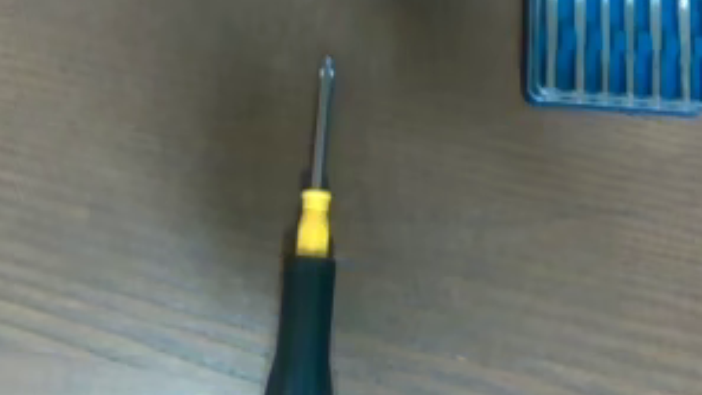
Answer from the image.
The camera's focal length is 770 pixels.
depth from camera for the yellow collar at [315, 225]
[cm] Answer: 26.4 centimetres
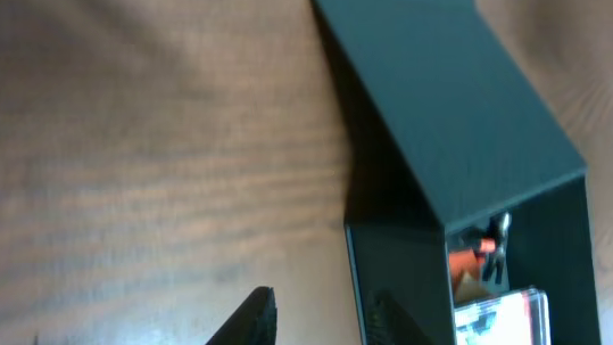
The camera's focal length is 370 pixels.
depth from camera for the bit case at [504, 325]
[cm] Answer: 27.1 centimetres
